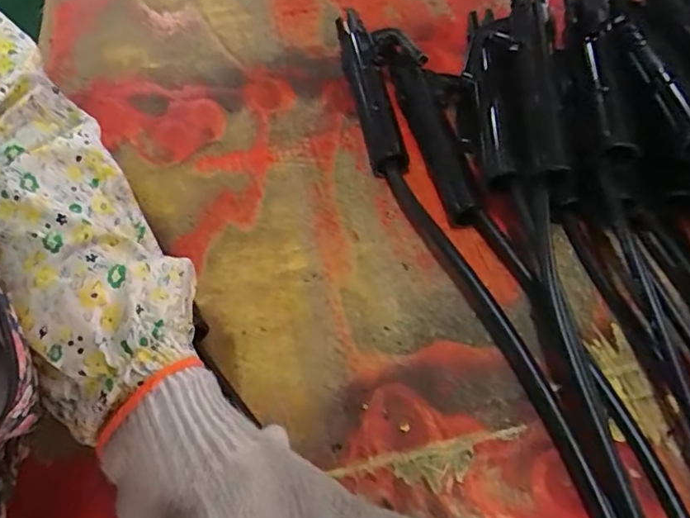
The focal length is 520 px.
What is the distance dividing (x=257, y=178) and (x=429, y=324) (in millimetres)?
176

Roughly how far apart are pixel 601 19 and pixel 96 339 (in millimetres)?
394

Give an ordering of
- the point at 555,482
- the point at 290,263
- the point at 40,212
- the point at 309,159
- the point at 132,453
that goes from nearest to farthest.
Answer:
1. the point at 132,453
2. the point at 40,212
3. the point at 555,482
4. the point at 290,263
5. the point at 309,159

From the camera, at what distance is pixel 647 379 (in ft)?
1.143

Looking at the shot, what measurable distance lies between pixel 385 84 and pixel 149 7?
282 millimetres

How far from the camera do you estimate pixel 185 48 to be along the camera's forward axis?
50.2cm

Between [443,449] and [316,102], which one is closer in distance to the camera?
[443,449]

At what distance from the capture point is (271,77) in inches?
18.81

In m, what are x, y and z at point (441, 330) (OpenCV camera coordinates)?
(0.063, 0.048, 0.358)

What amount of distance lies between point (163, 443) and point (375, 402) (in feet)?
0.527

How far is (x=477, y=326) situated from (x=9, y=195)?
0.285 metres

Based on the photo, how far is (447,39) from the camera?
502 millimetres

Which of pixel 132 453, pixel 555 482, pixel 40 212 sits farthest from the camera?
pixel 555 482

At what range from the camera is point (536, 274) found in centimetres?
37.1

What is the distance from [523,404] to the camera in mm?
333

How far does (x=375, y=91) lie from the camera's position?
0.443 m

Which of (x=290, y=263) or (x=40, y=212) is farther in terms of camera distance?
(x=290, y=263)

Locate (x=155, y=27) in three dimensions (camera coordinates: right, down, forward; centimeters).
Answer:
(-19.7, -24.0, 51.4)

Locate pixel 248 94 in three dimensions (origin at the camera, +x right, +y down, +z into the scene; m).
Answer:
(-0.089, -0.151, 0.463)

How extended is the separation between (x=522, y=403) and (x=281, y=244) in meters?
0.192

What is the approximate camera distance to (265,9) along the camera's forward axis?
21.04 inches

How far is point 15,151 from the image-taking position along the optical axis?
242 millimetres
